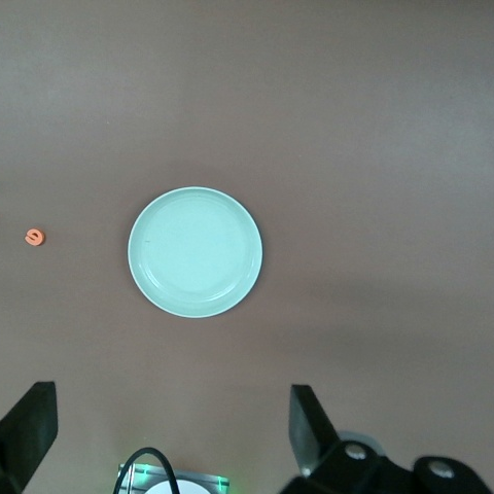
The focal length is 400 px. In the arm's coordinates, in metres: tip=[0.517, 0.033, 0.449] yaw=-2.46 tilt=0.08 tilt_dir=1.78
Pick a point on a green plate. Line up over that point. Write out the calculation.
Green plate: at (195, 247)
Spot straight below the gripper: (203, 233)
Offset right in the picture: about -0.013 m
Offset up in the picture: about -0.021 m
Picture right, in the arm's axes = (cos(yaw), sin(yaw)) = (cos(-2.46), sin(-2.46)) = (-0.777, -0.630)
Picture up, in the arm's axes = (-sin(yaw), cos(yaw)) = (0.630, -0.777)
Move = offset right * picture right + offset up * picture up = -0.013 * (-0.777, -0.630) + (-0.021) * (0.630, -0.777) = (-0.003, 0.025) m
Target = tip + move = (0.517, 0.033) + (-0.003, 0.025) = (0.514, 0.058) m
Distance to move = sqrt((-0.003)^2 + 0.025^2) = 0.025 m
Lined up to begin with (within 0.02 m)? 0.025 >= 0.02, so no
